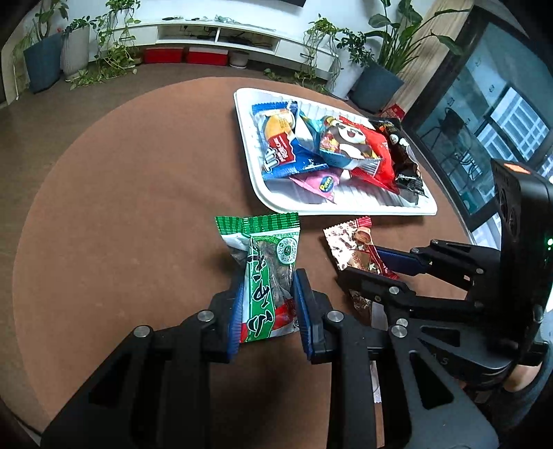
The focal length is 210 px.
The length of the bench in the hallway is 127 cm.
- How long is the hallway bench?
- 127 cm
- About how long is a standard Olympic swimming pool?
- 50 meters
- Camera distance of the green snack packet at <268, 267>? Use cm.
- About 11.3 centimeters.
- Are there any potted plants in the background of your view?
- Yes, there are several potted plants in the background.
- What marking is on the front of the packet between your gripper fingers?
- It has large white stylized lettering running down a green panel.
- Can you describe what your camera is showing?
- Black gripper fingers are around a small green and silver packet above a round brown table, with a white tray of colorful snack packets behind it and plants near a window.
